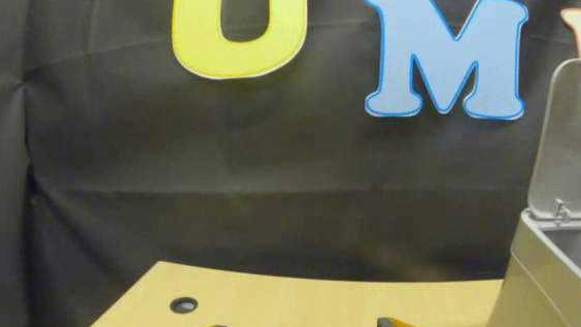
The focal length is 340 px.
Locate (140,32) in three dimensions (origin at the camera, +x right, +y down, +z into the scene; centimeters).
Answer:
(-38.2, -38.4, 72.1)

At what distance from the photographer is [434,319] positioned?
52.8 cm

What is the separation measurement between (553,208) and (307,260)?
0.58 metres

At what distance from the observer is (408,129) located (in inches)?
27.50

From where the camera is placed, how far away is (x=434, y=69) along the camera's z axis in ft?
2.17

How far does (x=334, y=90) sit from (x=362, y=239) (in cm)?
39.8

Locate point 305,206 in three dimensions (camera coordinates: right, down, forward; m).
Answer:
(0.034, 0.113, 0.752)

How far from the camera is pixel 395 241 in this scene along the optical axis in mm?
744

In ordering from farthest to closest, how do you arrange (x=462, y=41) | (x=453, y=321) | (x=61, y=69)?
(x=61, y=69) → (x=462, y=41) → (x=453, y=321)

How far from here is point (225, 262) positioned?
798 millimetres

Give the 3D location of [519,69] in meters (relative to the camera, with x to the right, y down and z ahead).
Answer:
(0.555, -0.271, 0.634)

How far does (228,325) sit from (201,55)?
0.66 meters

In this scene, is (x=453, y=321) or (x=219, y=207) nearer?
(x=453, y=321)

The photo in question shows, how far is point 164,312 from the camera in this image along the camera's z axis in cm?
57.0

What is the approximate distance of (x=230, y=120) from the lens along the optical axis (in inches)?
28.99

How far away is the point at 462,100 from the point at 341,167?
1.098 ft

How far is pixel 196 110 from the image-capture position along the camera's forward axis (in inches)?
29.12

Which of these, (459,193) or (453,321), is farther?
(459,193)

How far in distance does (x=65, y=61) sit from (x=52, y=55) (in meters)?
0.08

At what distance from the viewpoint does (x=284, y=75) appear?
2.322 ft

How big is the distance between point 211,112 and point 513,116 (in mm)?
720

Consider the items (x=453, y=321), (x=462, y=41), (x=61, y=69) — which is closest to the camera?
(x=453, y=321)

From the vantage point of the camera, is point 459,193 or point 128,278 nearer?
point 459,193
